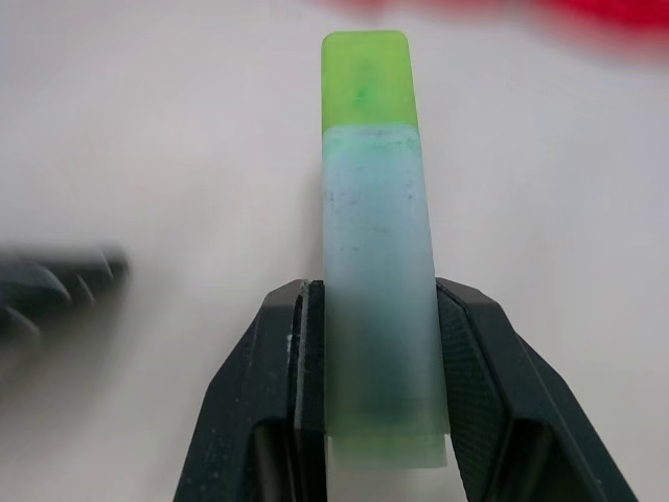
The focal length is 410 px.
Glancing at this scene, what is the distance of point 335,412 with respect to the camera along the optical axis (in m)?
0.077

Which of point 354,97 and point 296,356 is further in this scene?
point 354,97

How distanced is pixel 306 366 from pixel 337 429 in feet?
0.063

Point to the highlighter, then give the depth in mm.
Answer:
(375, 261), 85 mm

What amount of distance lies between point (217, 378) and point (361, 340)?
2.8 cm

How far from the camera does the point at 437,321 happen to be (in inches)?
3.24

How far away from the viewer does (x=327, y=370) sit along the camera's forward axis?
0.259ft

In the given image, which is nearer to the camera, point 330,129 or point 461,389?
point 461,389

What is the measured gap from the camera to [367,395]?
77mm

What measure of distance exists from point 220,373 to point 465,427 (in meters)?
0.042

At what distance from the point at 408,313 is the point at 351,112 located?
5.1 cm

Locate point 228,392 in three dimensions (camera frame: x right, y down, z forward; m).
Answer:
(-0.015, 0.022, 0.063)

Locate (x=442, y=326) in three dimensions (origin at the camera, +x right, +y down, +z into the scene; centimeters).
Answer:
(2.2, 1.5, 8.2)

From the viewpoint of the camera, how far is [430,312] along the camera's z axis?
8.2 centimetres

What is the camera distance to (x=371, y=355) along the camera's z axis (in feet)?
0.258

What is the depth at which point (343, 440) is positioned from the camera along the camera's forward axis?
76 millimetres

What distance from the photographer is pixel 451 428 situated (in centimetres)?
7.6
